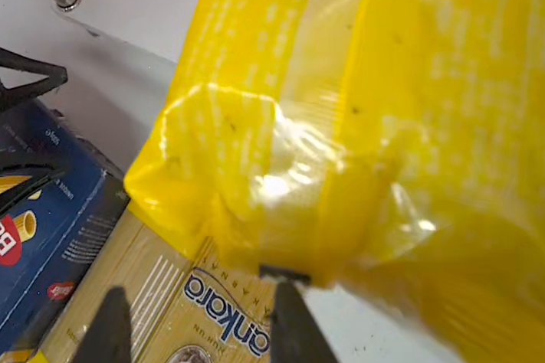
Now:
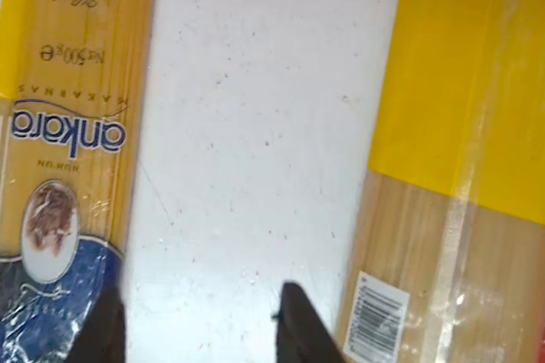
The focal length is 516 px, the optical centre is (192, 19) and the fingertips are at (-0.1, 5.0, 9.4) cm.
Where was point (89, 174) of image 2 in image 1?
[230, 361]
